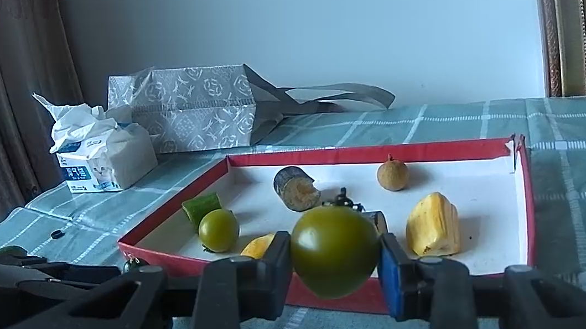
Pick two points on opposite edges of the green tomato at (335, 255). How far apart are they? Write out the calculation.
Actual size: about 2.9 cm
Endpoints: (335, 205), (335, 298)
Size in pixels = 298 - 205 = 93 px
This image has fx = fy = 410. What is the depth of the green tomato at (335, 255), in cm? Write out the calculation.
Distance from the camera = focal length * actual size / size in pixels = 410 * 2.9 / 93 = 12.8 cm
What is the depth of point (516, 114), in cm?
51.2
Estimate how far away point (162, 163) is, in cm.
59.9
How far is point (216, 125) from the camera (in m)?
0.584
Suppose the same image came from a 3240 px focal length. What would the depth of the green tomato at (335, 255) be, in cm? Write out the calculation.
Distance from the camera = focal length * actual size / size in pixels = 3240 * 2.9 / 93 = 101.0 cm
